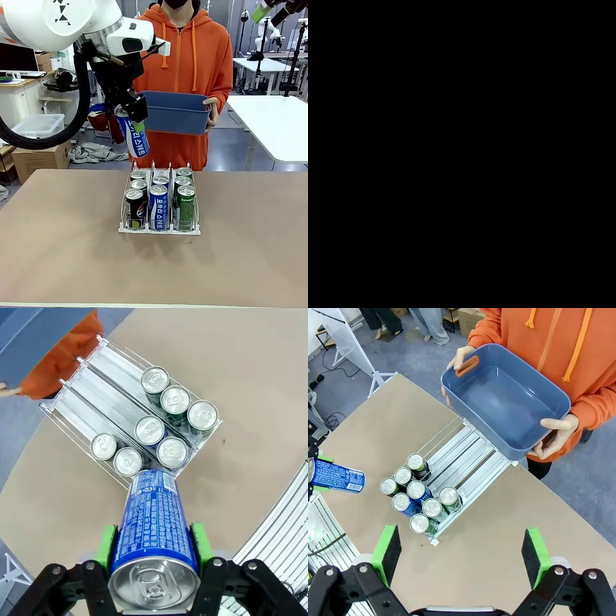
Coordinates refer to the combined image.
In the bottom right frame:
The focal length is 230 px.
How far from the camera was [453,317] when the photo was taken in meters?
2.100

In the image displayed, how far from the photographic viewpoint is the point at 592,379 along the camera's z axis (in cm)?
45.1

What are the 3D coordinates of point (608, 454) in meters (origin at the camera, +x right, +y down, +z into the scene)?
(1.216, -0.068, 1.645)

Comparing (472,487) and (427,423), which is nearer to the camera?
(472,487)

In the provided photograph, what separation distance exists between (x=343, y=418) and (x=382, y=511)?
1.659 meters

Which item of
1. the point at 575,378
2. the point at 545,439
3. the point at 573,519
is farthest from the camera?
the point at 573,519

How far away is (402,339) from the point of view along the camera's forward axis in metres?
2.366

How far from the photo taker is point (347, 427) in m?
0.895

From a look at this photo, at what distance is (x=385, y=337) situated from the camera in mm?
2428

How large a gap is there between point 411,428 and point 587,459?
144.5 centimetres

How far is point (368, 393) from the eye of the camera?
2098 millimetres

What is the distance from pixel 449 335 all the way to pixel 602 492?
2.174 m

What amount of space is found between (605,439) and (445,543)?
168.2cm

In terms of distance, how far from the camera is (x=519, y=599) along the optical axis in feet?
1.950

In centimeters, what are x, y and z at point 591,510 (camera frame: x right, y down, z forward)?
(97.5, 35.6, 151.3)

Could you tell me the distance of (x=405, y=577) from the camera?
65.4 cm

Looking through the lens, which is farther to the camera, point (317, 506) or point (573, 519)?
point (317, 506)
